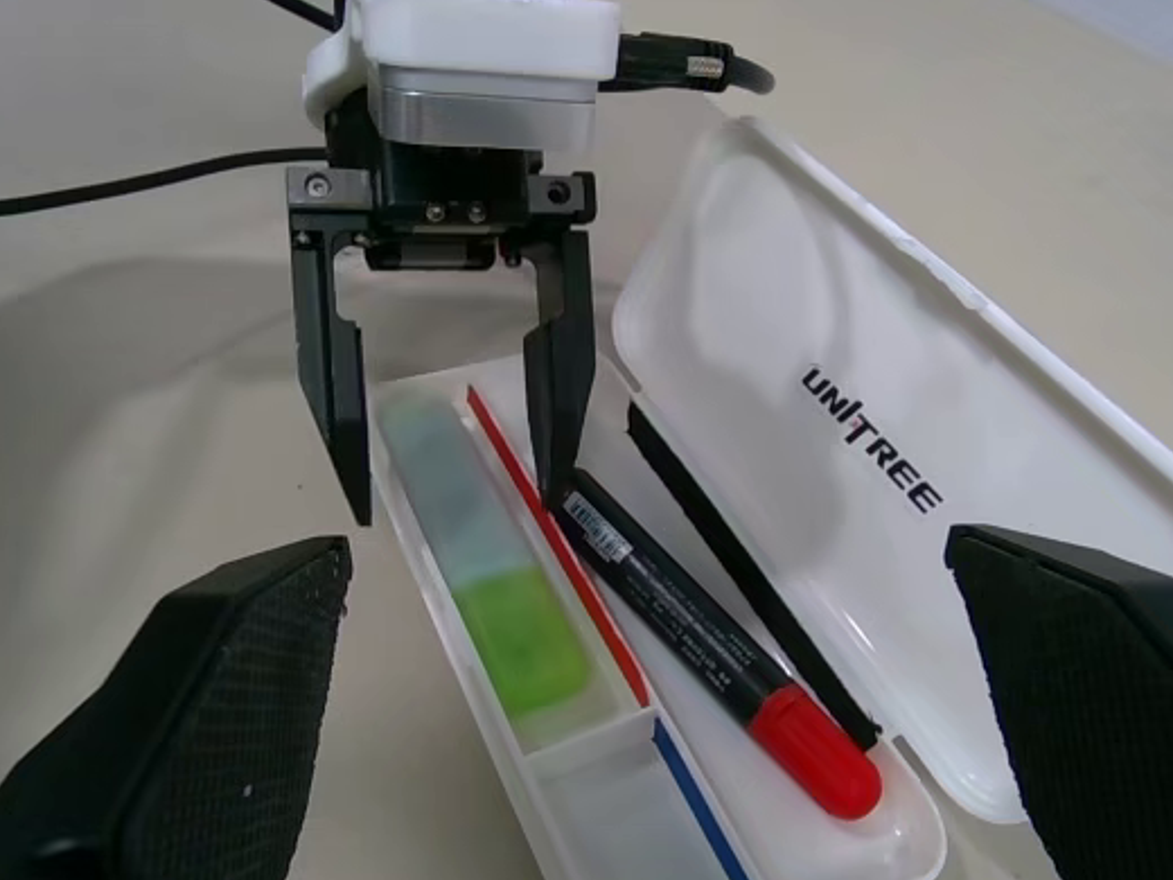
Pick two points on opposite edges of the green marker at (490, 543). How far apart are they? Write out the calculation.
Actual size ~ 2.6 cm
Edge pixels: (438, 568), (520, 530)
Size in the image = sqrt((520 - 438)**2 + (568 - 530)**2) = 90 px
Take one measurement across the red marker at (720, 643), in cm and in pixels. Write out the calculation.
Actual size ~ 1.6 cm
Edge pixels: (695, 669), (738, 626)
Size in the image = sqrt((738 - 695)**2 + (669 - 626)**2) = 61 px
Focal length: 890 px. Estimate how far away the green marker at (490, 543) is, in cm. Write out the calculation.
Depth = focal length * actual size / size in the image = 890 * 2.6 / 90 = 25.7 cm
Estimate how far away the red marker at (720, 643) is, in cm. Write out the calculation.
Depth = focal length * actual size / size in the image = 890 * 1.6 / 61 = 23.3 cm
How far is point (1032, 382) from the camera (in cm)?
18.7
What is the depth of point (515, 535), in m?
0.25
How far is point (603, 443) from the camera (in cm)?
28.5
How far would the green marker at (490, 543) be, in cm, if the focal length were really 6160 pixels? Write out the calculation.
Depth = focal length * actual size / size in the image = 6160 * 2.6 / 90 = 178.0 cm
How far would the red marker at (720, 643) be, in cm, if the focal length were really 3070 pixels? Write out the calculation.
Depth = focal length * actual size / size in the image = 3070 * 1.6 / 61 = 80.5 cm
